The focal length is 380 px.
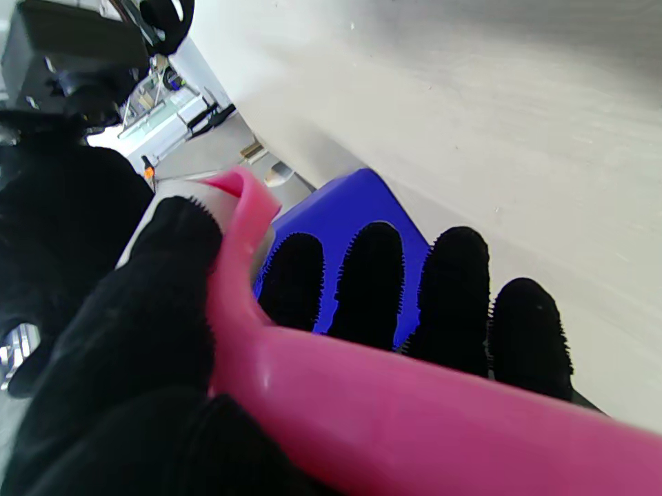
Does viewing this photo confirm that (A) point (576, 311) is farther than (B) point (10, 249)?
Yes

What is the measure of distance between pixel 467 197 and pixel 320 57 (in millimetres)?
183

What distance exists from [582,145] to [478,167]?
0.083 m

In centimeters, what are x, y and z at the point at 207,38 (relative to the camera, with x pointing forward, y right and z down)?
(63.7, -20.9, -35.4)

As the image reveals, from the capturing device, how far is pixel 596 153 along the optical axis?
0.594 feet

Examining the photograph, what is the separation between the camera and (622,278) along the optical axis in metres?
0.224

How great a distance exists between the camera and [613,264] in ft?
0.726

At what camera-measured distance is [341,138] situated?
0.442 meters

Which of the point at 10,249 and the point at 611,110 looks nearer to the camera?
the point at 10,249

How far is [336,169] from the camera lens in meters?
0.553

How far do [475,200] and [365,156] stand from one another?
0.521 ft

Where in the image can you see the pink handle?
(409,412)

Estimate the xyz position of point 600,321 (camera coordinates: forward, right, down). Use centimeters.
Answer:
(27.0, 19.0, 5.2)

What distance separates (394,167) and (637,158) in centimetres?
22.8

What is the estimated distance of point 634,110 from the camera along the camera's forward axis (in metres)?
0.154

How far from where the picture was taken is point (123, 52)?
5.12 inches

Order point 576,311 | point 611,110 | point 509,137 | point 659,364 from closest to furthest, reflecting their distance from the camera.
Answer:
point 611,110
point 509,137
point 659,364
point 576,311

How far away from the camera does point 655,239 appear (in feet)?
0.611
